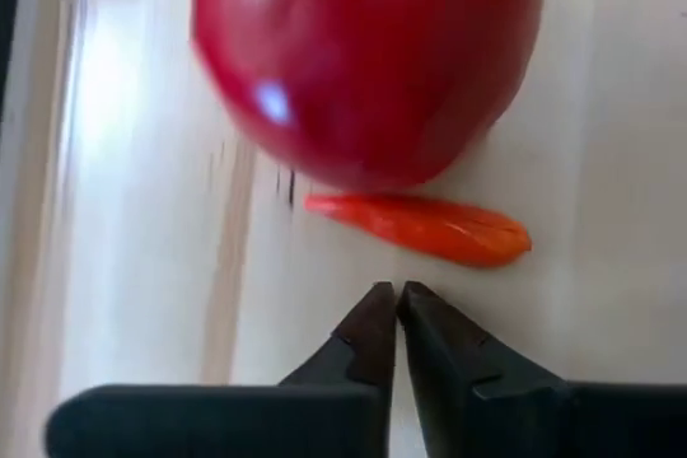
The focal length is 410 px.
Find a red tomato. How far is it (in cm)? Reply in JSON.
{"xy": [365, 83], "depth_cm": 5.7}
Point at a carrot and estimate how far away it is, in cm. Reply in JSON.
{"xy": [467, 234], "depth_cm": 9.6}
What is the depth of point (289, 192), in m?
0.111
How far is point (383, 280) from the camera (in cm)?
10.6
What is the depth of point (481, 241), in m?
0.095
